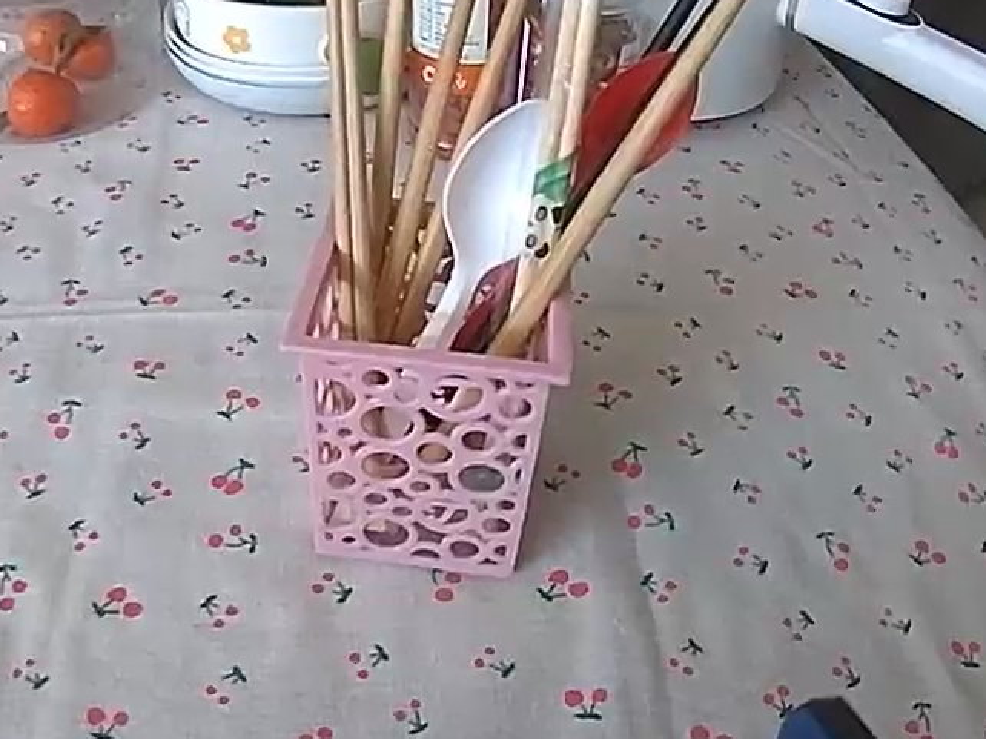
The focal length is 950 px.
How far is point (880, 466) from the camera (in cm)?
35.0
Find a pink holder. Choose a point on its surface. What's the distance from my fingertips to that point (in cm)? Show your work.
Where the fingertips would meet: pixel (374, 687), depth ≈ 13.1 cm
Pink holder: pixel (426, 450), depth ≈ 27.7 cm
Forward = object depth - fingertip depth = 27.7 - 13.1 = 14.6 cm
Right of the fingertips ≈ 1.5 cm
Down from the fingertips ≈ -3.2 cm
Distance = √(forward² + right² + down²) = √(14.6² + 1.5² + (-3.2)²) = 15.0 cm
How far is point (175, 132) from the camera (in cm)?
49.5
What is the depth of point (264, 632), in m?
0.30
